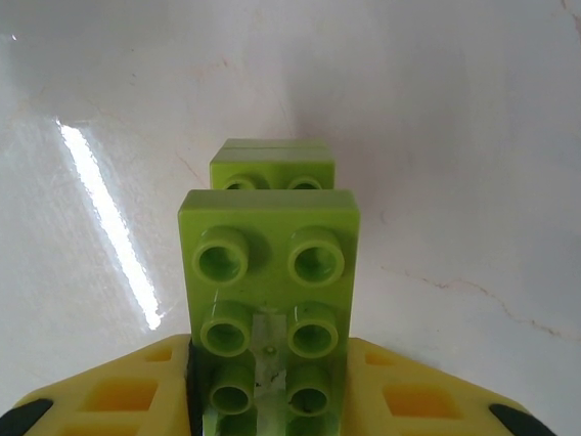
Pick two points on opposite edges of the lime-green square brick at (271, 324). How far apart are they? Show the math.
Physical size: about 3.0 cm
Edge pixels: (191, 324), (349, 324)
Size in the image = 349 - 191 = 158 px
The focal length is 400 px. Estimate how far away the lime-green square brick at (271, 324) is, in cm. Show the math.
Distance from the camera = focal length * physical size / size in the image = 400 * 3.0 / 158 = 7.6 cm
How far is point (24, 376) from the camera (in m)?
0.223
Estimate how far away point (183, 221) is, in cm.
7.0
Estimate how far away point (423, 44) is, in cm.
15.7
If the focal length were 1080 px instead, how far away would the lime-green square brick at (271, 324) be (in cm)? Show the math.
Distance from the camera = focal length * physical size / size in the image = 1080 * 3.0 / 158 = 20.5 cm
